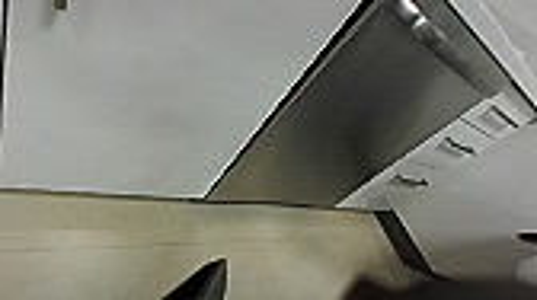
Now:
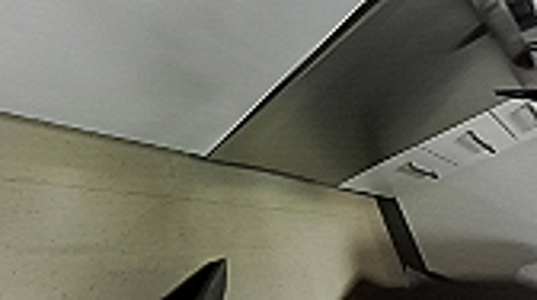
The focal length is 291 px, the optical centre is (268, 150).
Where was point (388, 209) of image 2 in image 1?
[388, 222]
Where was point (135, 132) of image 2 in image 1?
[133, 187]
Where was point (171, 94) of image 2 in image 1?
[163, 148]
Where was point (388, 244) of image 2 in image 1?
[393, 255]
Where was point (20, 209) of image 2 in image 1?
[29, 278]
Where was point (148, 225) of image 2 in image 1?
[155, 275]
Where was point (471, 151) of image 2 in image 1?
[454, 156]
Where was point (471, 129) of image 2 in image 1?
[449, 135]
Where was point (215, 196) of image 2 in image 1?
[217, 236]
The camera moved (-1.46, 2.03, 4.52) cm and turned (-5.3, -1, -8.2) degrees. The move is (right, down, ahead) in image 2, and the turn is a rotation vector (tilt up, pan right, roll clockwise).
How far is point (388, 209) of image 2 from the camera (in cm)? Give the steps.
Match in image 1: (388, 222)
Lens distortion: small
With the camera's turn undone = (388, 222) rotated by (5.3, 1, 8.2) degrees = (382, 211)
Parallax in x = 382 - 388 = -6 px, too small to triangulate
Estimated depth ≈ 157.9 cm
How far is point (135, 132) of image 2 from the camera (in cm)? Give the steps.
Match in image 1: (133, 187)
Lens distortion: small
With the camera's turn undone = (133, 187) rotated by (5.3, 1, 8.2) degrees = (138, 141)
Parallax in y = 141 - 132 = 9 px, too small to triangulate
Estimated depth ≈ 70.6 cm
